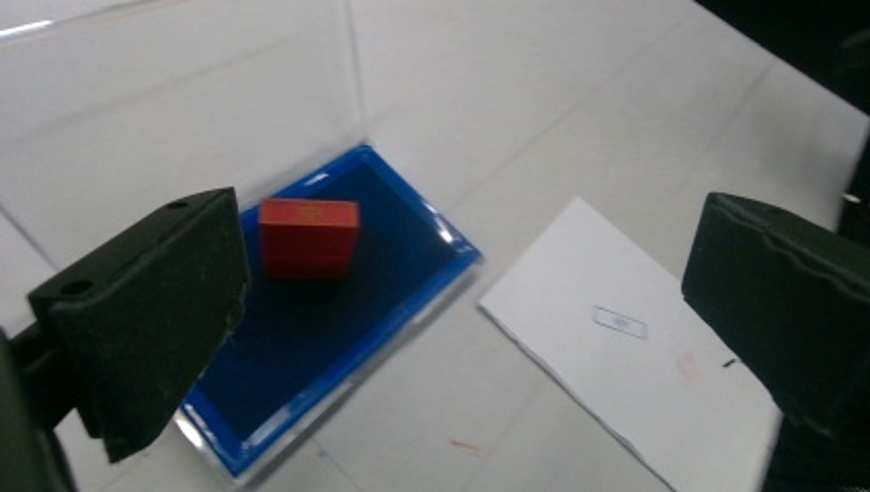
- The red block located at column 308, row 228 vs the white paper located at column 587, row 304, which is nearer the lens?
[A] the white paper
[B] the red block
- B
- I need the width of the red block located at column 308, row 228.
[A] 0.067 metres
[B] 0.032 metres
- B
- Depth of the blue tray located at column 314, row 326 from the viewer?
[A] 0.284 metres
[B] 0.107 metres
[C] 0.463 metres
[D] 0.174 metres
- D
